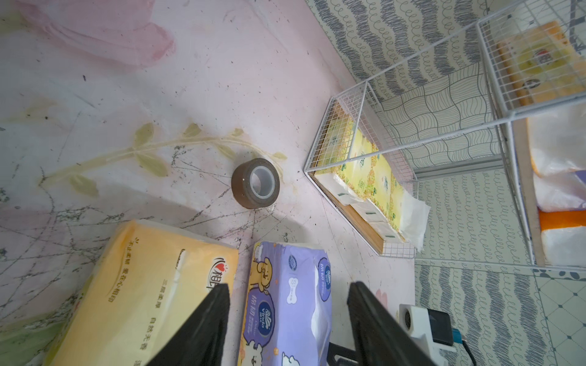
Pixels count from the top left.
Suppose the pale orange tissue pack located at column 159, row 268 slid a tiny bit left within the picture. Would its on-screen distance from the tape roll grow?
yes
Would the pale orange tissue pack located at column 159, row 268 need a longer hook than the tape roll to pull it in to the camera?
no
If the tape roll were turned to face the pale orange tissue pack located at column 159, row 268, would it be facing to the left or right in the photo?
left
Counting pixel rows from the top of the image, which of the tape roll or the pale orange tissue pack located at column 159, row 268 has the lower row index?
the tape roll
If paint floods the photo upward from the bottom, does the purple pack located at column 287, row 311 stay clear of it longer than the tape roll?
no
